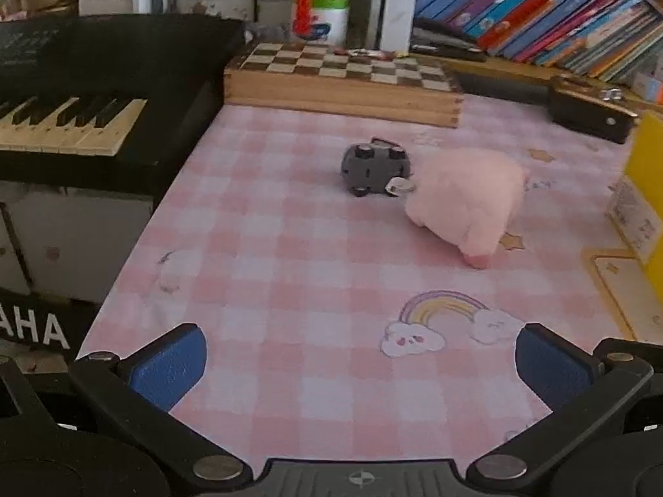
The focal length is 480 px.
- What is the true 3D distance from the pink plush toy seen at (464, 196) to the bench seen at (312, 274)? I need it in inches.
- 4.7in
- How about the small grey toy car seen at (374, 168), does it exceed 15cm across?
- no
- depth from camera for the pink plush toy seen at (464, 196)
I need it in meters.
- 0.338m
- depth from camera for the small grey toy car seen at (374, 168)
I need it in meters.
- 0.416m
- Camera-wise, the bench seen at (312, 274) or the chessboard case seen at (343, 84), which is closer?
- the bench
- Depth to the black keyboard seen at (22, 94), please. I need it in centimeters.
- 49.8cm
